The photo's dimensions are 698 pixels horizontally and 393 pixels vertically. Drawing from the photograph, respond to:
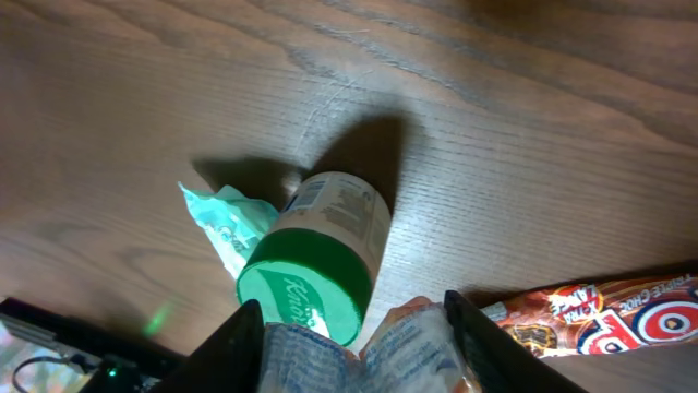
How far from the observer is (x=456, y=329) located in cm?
8.4

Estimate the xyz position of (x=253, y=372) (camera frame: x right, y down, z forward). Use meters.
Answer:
(-0.022, 0.042, 0.084)

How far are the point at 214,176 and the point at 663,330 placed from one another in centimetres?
28.6

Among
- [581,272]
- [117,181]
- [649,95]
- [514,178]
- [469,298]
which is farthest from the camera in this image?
[117,181]

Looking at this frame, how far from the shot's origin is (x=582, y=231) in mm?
199

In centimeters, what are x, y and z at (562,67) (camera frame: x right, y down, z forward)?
(9.8, -5.8, 15.9)

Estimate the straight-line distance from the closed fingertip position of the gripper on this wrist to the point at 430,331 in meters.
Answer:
0.02

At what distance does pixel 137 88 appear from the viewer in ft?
0.75

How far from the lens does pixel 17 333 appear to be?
47.2 centimetres

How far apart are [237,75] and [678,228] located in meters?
0.25

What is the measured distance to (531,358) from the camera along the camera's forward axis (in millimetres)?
63

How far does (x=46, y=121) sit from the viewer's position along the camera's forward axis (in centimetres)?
26.8

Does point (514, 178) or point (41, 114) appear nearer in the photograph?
point (514, 178)

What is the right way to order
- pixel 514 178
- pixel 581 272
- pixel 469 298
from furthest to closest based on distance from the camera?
pixel 469 298, pixel 581 272, pixel 514 178

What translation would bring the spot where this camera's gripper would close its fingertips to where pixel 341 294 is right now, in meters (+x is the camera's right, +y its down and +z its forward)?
(-0.001, 0.008, 0.060)

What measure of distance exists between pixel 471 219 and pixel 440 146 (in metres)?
0.05

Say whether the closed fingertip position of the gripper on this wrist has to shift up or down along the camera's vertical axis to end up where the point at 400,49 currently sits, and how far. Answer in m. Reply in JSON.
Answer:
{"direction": "up", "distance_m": 0.106}

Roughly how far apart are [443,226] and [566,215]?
68mm

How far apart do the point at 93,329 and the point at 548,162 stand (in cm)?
54.6

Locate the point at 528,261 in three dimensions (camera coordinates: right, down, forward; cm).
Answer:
(11.4, 4.1, 21.9)

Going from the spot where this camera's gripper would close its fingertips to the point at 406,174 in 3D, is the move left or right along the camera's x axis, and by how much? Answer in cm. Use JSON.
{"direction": "right", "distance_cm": 3.6}

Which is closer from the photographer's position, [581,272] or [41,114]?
[581,272]

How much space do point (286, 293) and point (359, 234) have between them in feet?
0.15

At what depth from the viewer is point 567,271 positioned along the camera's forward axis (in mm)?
215

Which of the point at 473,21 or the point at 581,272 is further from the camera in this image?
the point at 581,272

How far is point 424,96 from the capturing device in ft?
0.60

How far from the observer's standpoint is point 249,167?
0.24 metres
